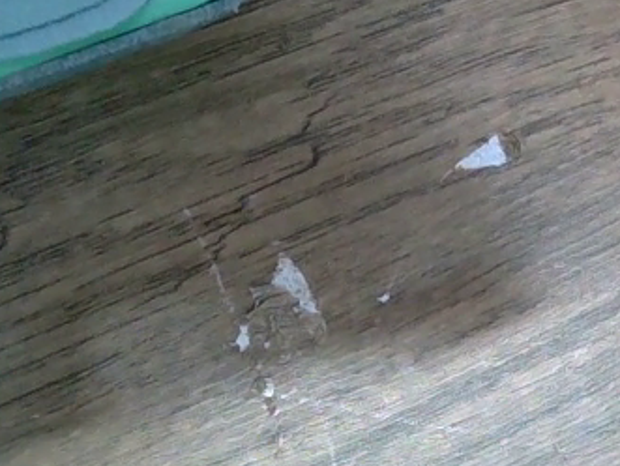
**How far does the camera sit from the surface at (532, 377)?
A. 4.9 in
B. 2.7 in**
A. 4.9 in

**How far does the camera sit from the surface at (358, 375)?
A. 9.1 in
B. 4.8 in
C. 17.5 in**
B. 4.8 in

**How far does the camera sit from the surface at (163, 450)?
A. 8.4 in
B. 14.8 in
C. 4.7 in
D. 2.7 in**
C. 4.7 in

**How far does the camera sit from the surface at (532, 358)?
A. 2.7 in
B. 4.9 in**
B. 4.9 in

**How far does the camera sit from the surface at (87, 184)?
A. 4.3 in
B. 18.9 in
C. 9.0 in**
A. 4.3 in

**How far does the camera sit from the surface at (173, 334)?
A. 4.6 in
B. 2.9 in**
A. 4.6 in

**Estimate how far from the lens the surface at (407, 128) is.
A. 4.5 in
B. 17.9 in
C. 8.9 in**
A. 4.5 in

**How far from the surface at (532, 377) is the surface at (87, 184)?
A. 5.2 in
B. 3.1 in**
B. 3.1 in

